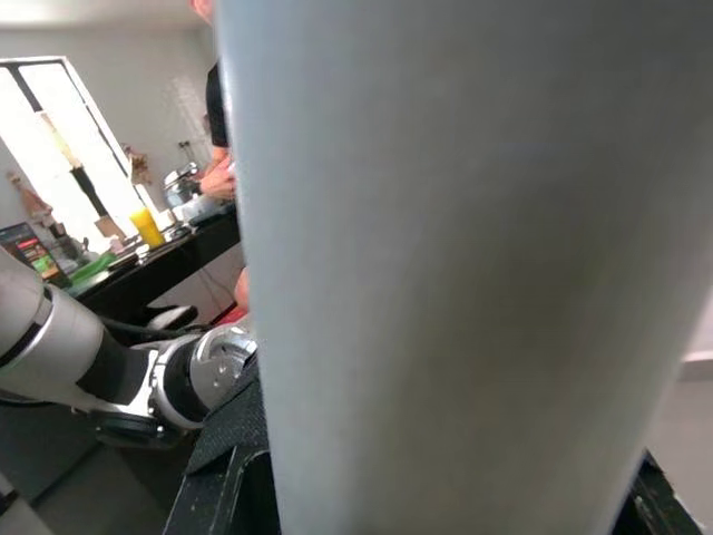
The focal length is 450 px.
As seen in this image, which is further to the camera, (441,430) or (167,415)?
(167,415)

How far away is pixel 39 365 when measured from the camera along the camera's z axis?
10.59 inches

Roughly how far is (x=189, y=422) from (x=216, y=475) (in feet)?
0.915

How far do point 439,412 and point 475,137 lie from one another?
0.030m

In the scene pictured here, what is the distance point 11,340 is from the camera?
0.838ft

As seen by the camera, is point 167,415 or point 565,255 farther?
point 167,415

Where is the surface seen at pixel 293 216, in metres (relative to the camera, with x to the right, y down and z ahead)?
(-0.007, -0.004, 0.046)

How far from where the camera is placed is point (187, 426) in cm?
31.2

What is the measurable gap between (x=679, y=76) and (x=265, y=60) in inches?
1.42

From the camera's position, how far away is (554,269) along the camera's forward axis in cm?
4.2

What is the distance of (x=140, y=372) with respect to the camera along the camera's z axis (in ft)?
1.040

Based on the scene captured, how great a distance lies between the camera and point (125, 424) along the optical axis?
30.6 cm

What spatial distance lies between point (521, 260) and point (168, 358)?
321mm

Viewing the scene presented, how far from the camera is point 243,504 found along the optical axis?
0.061m

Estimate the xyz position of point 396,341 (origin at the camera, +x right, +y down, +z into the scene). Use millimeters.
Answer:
(4, 8, 47)

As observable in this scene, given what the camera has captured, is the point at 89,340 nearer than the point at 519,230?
No

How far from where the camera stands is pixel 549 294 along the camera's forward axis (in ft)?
0.142

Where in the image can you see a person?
(222,155)
